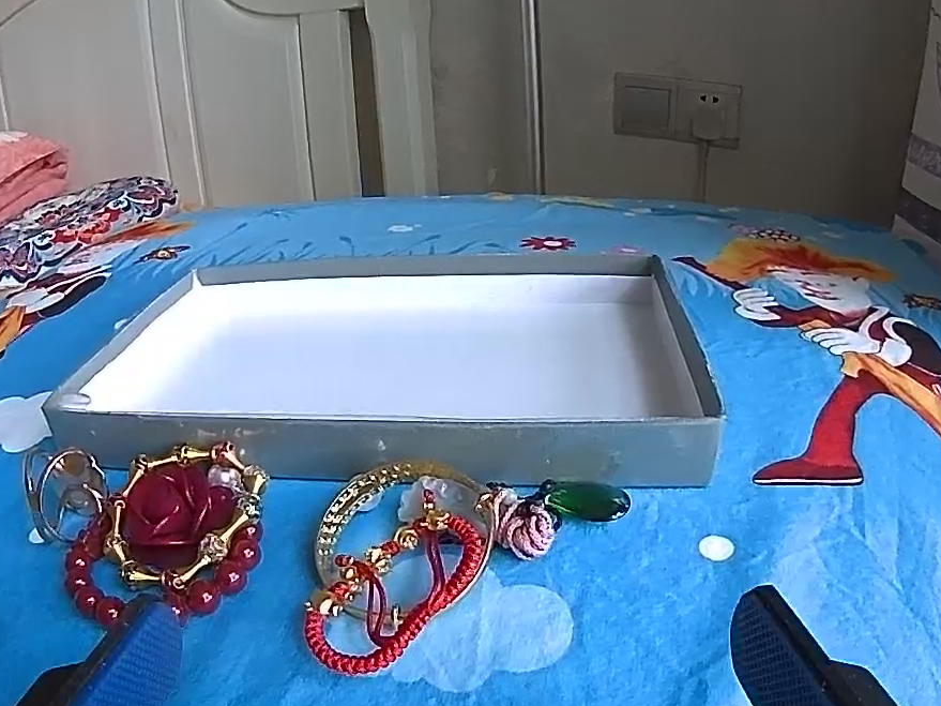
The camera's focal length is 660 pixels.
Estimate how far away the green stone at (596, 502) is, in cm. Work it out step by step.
Real span ≈ 3.2 cm
Edge pixels: (544, 497), (629, 506)
Span in pixels = sqrt((629 - 544)^2 + (506 - 497)^2) = 85 px
Depth = focal length * real span / span in pixels = 660 * 3.2 / 85 = 24.8 cm
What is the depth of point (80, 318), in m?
0.44
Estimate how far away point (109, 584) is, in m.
0.22
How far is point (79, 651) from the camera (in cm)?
19.0
